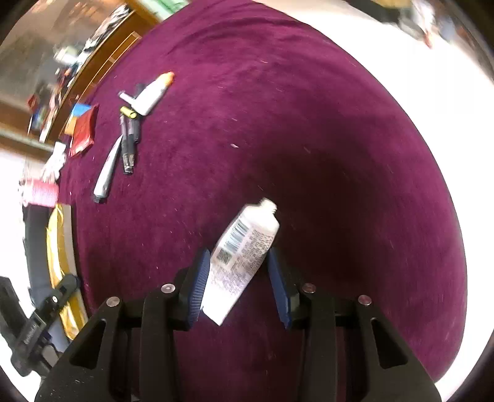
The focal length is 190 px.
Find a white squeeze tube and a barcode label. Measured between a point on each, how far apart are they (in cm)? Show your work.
White squeeze tube: at (240, 250), depth ≈ 11.7 cm
Barcode label: at (239, 231), depth ≈ 11.7 cm
Difference in the image plane ≈ 1.2 cm
Depth difference = 11.7 - 11.7 = 0.0 cm
Total distance = √(difference in the image plane² + depth difference²) = √(1.2² + 0.0²) = 1.2 cm
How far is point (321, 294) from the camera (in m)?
0.070
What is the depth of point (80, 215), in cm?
29.1
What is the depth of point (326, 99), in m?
0.122
